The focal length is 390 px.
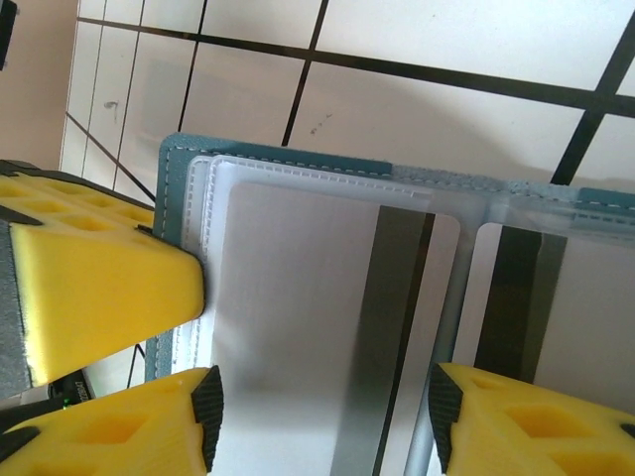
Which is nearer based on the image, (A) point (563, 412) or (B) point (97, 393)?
(A) point (563, 412)

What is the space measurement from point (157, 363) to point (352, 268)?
0.062 m

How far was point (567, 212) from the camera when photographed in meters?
0.074

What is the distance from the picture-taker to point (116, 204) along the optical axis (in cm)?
11.8

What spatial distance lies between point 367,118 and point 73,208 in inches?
3.53

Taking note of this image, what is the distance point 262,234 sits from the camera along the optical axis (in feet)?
0.312

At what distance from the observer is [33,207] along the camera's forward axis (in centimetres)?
9.5

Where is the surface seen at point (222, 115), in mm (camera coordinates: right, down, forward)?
(-47, -63, 194)

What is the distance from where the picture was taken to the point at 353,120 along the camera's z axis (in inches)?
5.21

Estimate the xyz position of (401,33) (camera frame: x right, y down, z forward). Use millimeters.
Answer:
(26, -64, 119)

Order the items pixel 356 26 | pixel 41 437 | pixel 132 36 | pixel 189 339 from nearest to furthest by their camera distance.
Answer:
pixel 41 437 → pixel 189 339 → pixel 356 26 → pixel 132 36

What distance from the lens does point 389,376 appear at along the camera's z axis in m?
0.095

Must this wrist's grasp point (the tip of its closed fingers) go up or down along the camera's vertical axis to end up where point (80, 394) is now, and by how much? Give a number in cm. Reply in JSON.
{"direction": "down", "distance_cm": 10.3}

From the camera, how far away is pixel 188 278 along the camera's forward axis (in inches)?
3.73

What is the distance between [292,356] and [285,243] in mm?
29

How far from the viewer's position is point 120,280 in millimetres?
87

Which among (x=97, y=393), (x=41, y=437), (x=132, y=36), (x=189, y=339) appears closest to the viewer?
(x=41, y=437)

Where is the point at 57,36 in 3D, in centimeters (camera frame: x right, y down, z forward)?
(-30.6, -24.3, 45.7)

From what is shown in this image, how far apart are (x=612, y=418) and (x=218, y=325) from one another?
0.274 feet

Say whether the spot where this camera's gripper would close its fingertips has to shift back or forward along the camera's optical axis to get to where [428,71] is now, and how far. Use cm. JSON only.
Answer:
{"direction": "forward", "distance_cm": 1.9}

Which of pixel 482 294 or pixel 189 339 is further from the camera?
pixel 189 339

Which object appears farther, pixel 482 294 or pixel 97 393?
pixel 97 393

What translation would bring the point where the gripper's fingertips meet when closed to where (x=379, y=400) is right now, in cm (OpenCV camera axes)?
(1.3, 0.4, 0.3)

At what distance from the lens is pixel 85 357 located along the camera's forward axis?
0.085 meters

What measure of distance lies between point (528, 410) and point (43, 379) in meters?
0.096

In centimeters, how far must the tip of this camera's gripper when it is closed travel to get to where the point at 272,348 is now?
1.7
